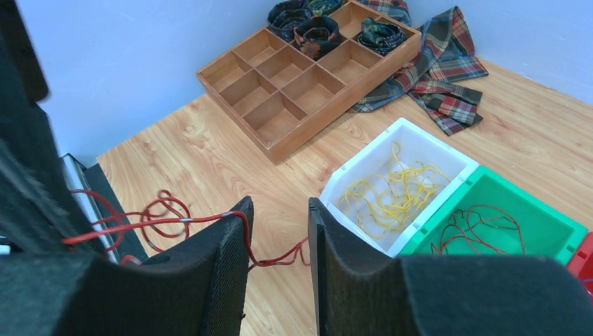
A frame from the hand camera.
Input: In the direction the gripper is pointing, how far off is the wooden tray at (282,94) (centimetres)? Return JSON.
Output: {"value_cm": 35}
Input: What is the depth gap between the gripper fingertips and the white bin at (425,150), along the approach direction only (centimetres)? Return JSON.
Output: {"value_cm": 21}
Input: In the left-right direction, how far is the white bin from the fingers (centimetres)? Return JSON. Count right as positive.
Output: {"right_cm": 19}
